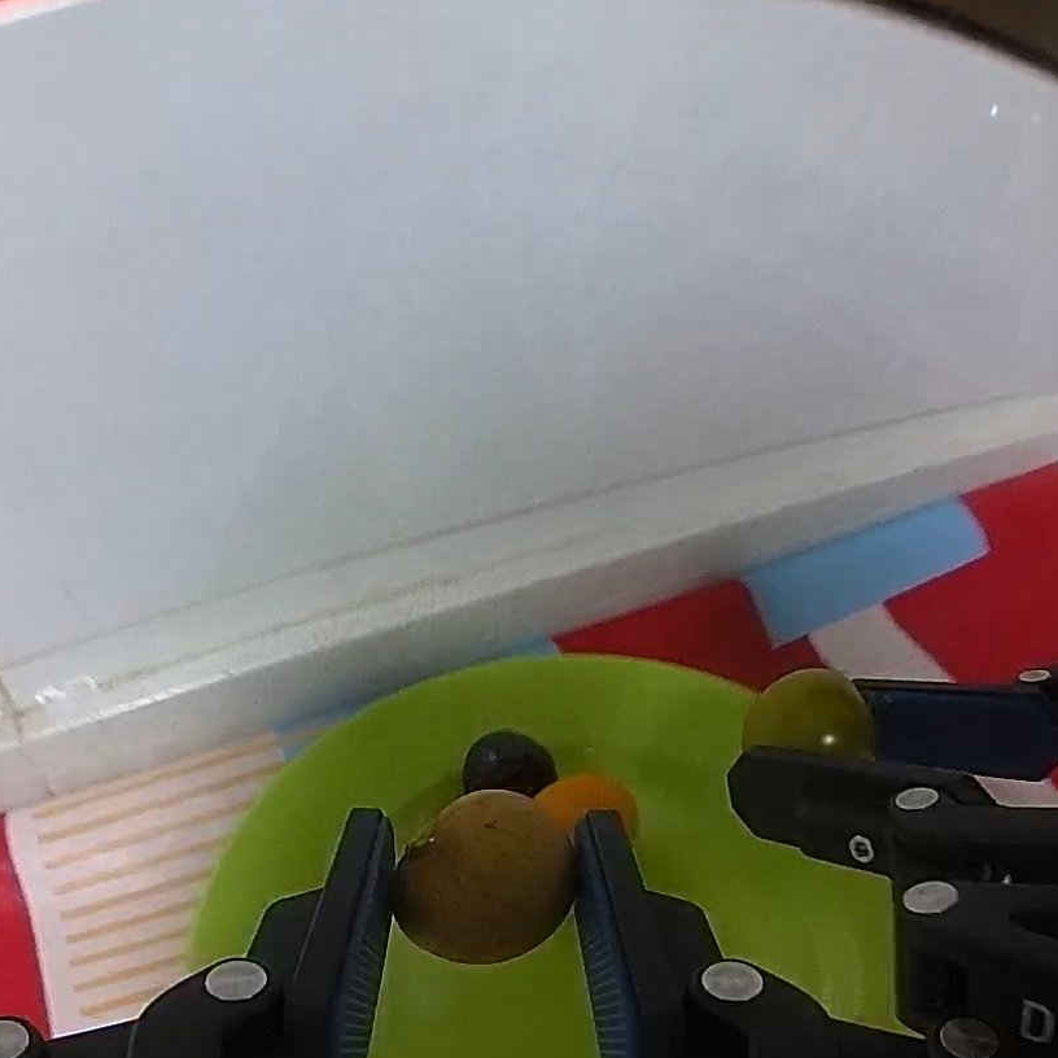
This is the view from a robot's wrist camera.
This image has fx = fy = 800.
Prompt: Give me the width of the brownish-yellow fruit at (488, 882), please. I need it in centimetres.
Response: 2.5 centimetres

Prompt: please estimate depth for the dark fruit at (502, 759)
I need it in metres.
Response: 0.235 metres

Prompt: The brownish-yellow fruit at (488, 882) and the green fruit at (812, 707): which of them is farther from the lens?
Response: the green fruit

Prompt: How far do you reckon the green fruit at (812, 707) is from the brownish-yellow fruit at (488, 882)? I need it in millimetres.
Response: 81 millimetres

